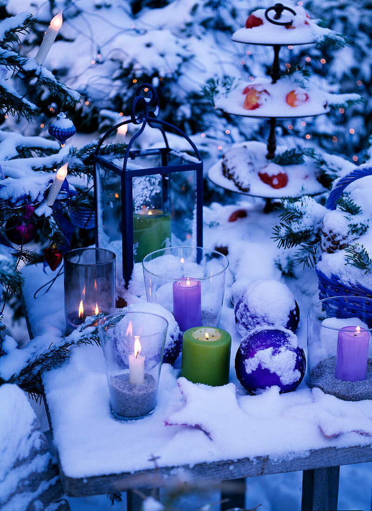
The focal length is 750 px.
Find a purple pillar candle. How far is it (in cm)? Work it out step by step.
Pixel: (187, 303)
Edges: (187, 277), (188, 328)
Size in pixels = sqrt((188 - 187)^2 + (328 - 277)^2) = 51 px
Physical size: about 7.7 cm
Distance from the camera = focal length * physical size / size in pixels = 750 * 7.7 / 51 = 113.2 cm
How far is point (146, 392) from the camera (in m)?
0.960
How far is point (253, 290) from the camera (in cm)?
113.5
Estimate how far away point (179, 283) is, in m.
1.110
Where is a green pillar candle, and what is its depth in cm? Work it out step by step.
Pixel: (205, 356)
Edges: (204, 326), (208, 384)
Size in pixels = sqrt((208 - 204)^2 + (384 - 326)^2) = 58 px
Physical size: about 7.8 cm
Distance from the camera = focal length * physical size / size in pixels = 750 * 7.8 / 58 = 100.9 cm
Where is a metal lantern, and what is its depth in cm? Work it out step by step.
Pixel: (147, 189)
Edges: (126, 285), (152, 86)
Size in pixels = sqrt((152 - 126)^2 + (285 - 86)^2) = 201 px
Physical size: about 33.9 cm
Distance from the camera = focal length * physical size / size in pixels = 750 * 33.9 / 201 = 126.5 cm
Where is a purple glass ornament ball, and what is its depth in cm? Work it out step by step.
Pixel: (270, 361)
Edges: (235, 363), (305, 358)
Size in pixels = sqrt((305 - 235)^2 + (363 - 358)^2) = 70 px
Physical size: about 9.3 cm
Distance from the camera = focal length * physical size / size in pixels = 750 * 9.3 / 70 = 99.6 cm
